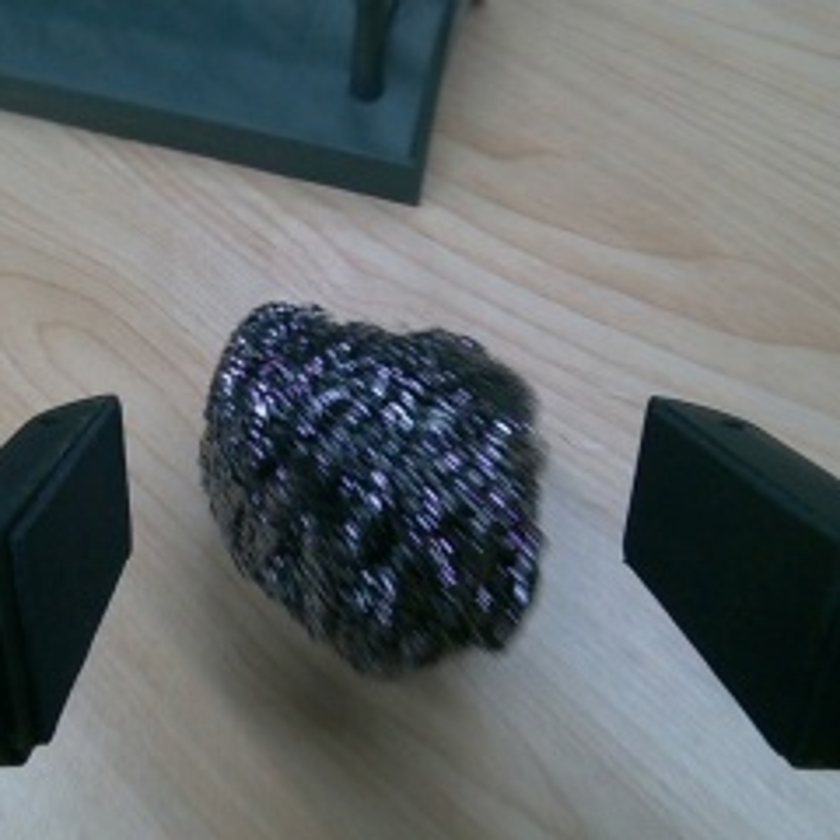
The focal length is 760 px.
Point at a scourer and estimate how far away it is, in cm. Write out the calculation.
Location: (372, 456)
Edges: (201, 467), (533, 518)
Size in the image = sqrt((533 - 201)^2 + (518 - 467)^2) = 336 px
Actual size ≈ 4.9 cm
Distance = focal length * actual size / size in the image = 760 * 4.9 / 336 = 11.1 cm
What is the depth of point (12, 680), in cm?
6.6
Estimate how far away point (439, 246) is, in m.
0.191
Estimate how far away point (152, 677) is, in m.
0.145
